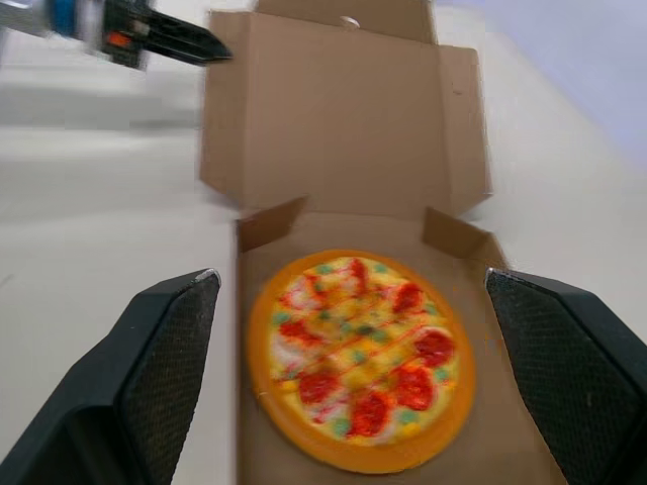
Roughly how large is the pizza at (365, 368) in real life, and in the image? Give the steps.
Real size: about 13.9 cm
Edges: (335, 258), (387, 444)
Size in pixels = sqrt((387 - 335)^2 + (444 - 258)^2) = 193 px
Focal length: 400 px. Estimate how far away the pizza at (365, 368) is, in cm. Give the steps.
Depth = focal length * real size / size in pixels = 400 * 13.9 / 193 = 28.8 cm
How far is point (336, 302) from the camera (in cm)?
29.8
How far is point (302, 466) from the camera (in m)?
0.24
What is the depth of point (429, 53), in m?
0.41
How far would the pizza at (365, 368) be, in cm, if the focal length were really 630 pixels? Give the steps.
Depth = focal length * real size / size in pixels = 630 * 13.9 / 193 = 45.4 cm
